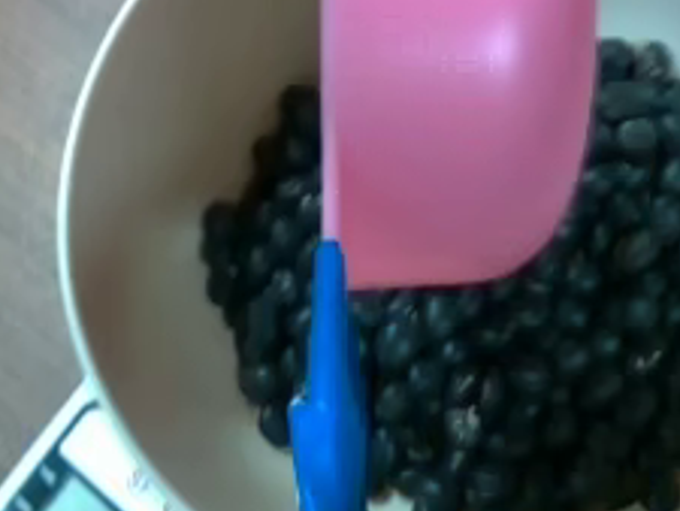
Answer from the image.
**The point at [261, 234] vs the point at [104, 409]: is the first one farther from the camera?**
Yes

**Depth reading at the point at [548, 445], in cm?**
21.0 centimetres

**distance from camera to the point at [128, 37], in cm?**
20.0 centimetres

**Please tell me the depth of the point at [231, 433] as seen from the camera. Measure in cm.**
20.5 centimetres

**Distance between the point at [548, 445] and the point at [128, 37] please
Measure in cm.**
12.2 centimetres

